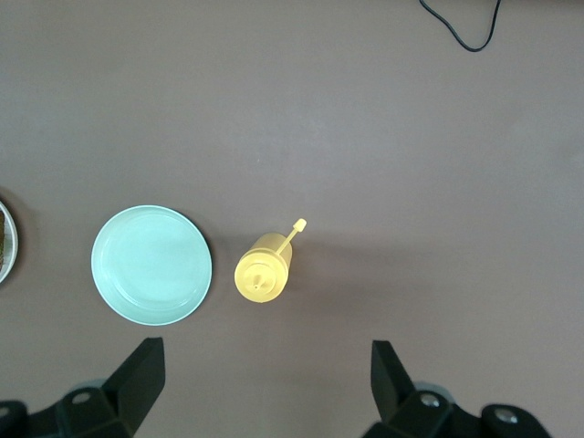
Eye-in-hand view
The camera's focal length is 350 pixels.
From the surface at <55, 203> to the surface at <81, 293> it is 16.0 cm.
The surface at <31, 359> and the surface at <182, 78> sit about 55.5 cm from each other.
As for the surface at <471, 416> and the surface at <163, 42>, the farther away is the surface at <163, 42>.
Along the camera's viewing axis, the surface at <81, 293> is 60.3 cm out.
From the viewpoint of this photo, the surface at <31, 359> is 61.9 cm away.
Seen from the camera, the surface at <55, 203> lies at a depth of 58.8 cm.
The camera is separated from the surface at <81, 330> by 61.0 cm.
